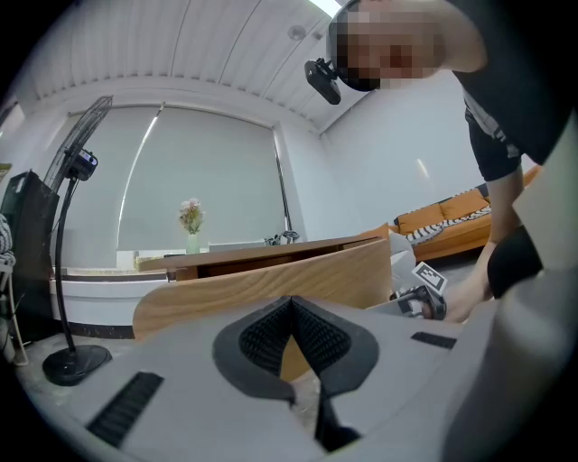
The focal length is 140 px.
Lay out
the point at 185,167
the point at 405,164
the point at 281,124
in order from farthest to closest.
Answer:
the point at 281,124
the point at 405,164
the point at 185,167

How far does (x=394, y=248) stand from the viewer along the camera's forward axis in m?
0.79

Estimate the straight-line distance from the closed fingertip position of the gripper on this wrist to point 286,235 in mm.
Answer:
1231

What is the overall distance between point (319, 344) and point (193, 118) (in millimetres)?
2208

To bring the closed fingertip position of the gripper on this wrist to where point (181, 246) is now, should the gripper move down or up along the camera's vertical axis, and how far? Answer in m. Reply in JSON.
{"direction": "down", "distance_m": 0.081}

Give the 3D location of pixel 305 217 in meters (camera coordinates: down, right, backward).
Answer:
(-0.146, 0.205, -1.492)

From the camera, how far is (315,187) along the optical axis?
5.742 feet

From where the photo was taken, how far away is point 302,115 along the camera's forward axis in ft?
6.56

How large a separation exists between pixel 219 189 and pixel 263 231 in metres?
0.61

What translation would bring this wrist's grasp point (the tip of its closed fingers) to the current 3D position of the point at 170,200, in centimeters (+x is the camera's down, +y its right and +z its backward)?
(-30.9, -101.9, -84.6)

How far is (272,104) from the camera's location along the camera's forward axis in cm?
169.5

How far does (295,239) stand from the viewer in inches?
51.99

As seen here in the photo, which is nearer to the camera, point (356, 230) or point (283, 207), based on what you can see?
point (283, 207)

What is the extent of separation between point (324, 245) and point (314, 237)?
1.23 m

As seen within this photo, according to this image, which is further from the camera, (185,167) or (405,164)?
(405,164)

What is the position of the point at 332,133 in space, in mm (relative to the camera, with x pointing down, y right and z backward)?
(-1781, 834, -2120)

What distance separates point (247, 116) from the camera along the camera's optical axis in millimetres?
1590

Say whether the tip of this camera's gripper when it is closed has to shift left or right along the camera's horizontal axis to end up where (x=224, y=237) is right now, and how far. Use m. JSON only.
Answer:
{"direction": "left", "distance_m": 0.575}

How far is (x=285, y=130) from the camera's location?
1759 mm

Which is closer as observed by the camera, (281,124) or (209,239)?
(209,239)

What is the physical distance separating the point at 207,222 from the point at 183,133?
1.11 metres

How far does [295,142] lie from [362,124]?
1120 millimetres

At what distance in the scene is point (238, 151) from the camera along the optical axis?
1476mm

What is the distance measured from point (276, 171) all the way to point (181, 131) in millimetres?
1272

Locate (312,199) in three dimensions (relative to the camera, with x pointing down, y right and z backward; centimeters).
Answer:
(-37.3, 30.4, -163.3)

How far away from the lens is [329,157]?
2.23 meters

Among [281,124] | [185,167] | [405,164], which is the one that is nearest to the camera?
[185,167]
